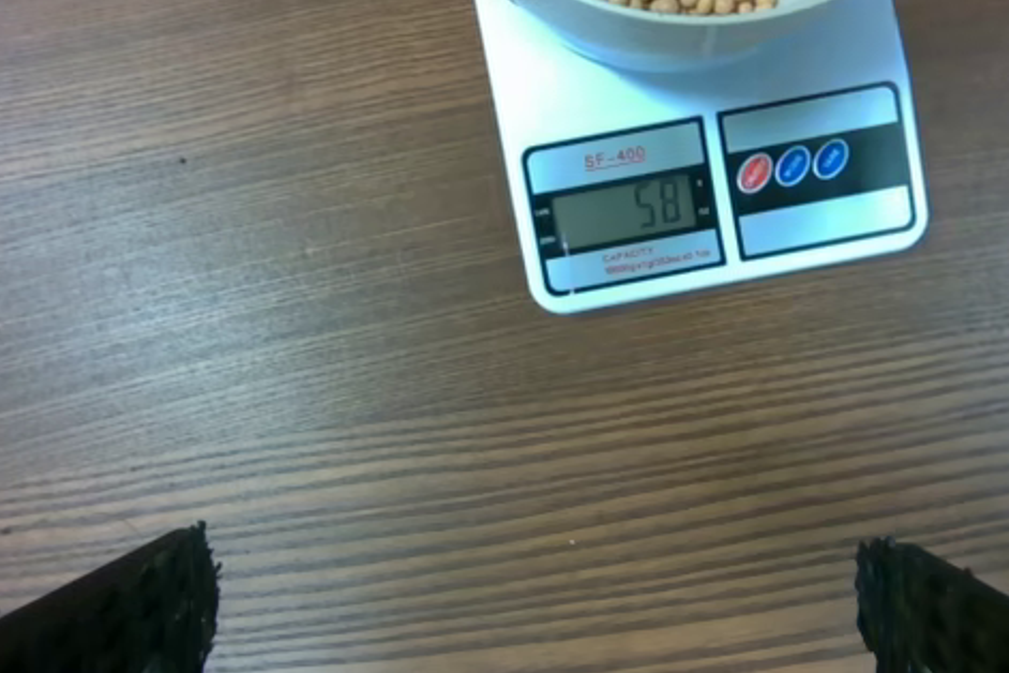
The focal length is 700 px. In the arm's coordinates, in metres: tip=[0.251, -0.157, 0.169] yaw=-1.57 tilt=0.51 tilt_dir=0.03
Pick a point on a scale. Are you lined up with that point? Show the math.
Scale: pixel (712, 176)
Where the gripper would land: (560, 439)
Error right in the picture ≈ 0.056 m
Error up in the picture ≈ 0.099 m
Picture right, in the arm's axes = (cos(yaw), sin(yaw)) = (cos(-1.57), sin(-1.57)) = (0.001, -1.000)
Picture up, in the arm's axes = (-sin(yaw), cos(yaw)) = (1.000, 0.001)
Move = error right × picture right + error up × picture up = 0.056 × (0.001, -1.000) + 0.099 × (1.000, 0.001) = (0.099, -0.056) m
New position = tip + move = (0.251, -0.157) + (0.099, -0.056) = (0.350, -0.213) m
Distance to move = √(0.099² + (-0.056)²) = 0.114 m
Lined up (within 0.02 m)? 0.114 ≥ 0.02, so no
